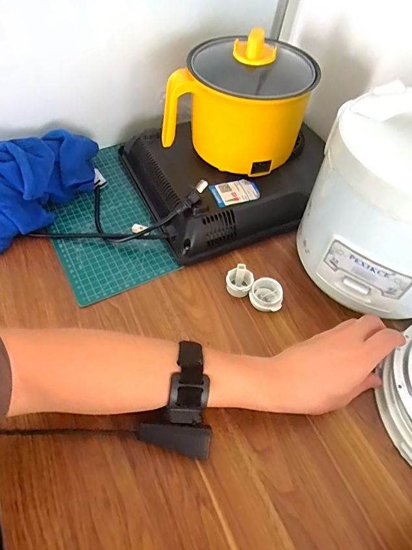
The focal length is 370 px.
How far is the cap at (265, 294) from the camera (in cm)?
46.7
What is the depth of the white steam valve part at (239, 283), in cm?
47.3
